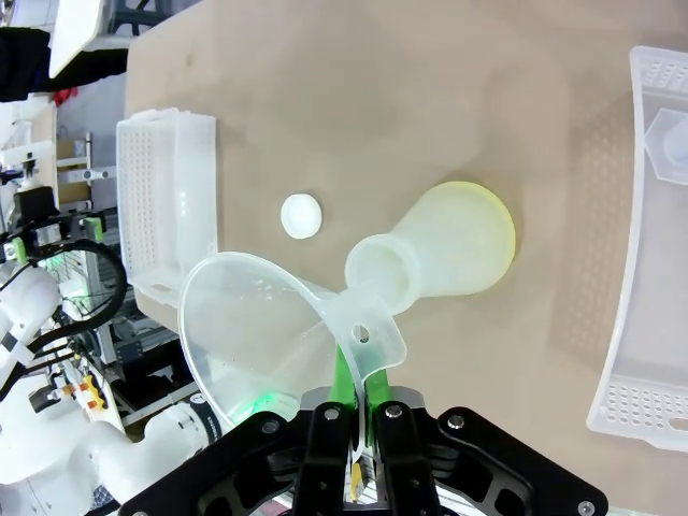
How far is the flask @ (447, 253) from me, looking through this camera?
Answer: About 24.1 cm.
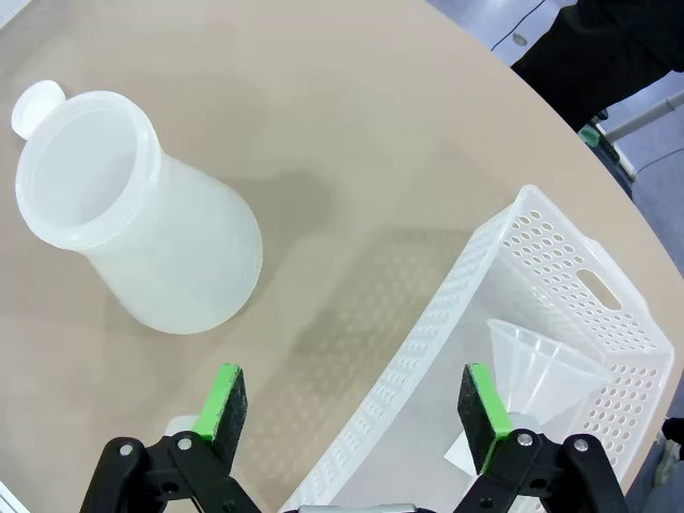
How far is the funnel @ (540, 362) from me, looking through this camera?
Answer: About 29.4 cm.
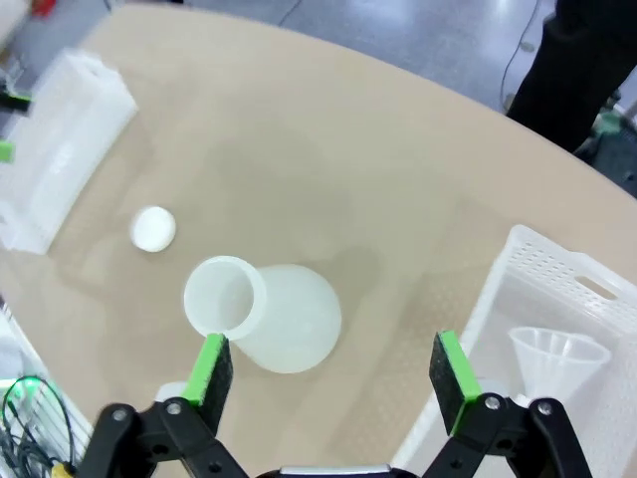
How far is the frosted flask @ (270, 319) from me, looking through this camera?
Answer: About 20.3 cm.
